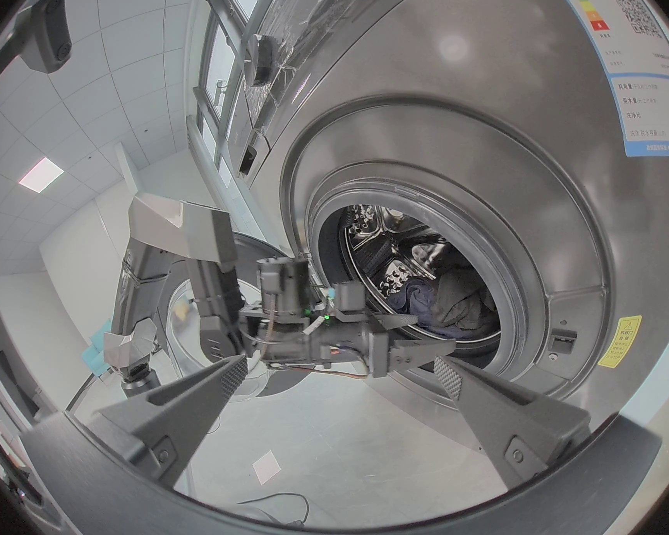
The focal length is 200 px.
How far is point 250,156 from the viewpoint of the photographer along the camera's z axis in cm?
29.6

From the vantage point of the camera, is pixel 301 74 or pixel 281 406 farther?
pixel 281 406

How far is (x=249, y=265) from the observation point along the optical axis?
0.365 m

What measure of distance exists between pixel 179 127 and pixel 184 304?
3.762m

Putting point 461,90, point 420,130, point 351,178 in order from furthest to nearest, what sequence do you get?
point 351,178 > point 420,130 > point 461,90

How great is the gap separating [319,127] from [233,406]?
1126 mm

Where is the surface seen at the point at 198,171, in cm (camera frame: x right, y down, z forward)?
(-256.8, -176.5, 309.4)

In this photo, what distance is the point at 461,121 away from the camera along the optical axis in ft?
0.273

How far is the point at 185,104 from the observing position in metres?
1.947

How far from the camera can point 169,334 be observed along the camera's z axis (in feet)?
1.281

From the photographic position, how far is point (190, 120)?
2.300m

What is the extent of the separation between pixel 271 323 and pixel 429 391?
0.318 m

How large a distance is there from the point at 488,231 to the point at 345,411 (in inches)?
27.48

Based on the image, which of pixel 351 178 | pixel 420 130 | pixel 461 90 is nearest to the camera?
pixel 461 90

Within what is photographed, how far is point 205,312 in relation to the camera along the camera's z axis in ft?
0.654

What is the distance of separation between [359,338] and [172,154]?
459.6 centimetres

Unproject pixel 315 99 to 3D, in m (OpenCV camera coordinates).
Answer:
(-0.017, -0.144, 0.139)

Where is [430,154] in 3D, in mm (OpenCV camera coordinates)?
(64, -74, 114)

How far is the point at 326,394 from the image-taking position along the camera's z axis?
68.7cm

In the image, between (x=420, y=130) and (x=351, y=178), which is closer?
(x=420, y=130)

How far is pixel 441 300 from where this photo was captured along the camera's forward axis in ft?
1.132

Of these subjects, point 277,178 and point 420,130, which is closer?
point 420,130

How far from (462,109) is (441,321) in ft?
1.129
